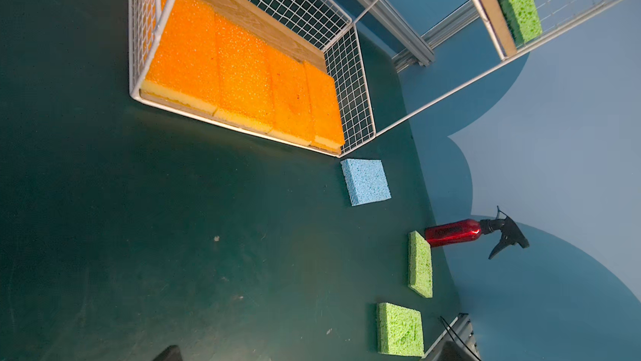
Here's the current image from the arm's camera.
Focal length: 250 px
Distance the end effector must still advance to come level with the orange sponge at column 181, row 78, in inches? 8.0 inches.
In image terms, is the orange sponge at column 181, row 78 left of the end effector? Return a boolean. True
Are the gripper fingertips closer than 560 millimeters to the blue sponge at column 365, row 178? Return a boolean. True
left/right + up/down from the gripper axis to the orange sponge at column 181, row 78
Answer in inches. Left by 4.7 inches / up by 3.3 inches.
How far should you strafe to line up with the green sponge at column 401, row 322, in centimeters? Right by 15.4 centimeters.
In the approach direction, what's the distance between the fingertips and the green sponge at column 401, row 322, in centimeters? 24.0 centimeters.
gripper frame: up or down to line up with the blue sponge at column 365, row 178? Down.
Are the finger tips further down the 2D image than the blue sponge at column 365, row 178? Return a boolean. True.
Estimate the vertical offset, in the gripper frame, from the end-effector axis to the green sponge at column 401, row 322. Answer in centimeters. Down by 25.9 centimeters.
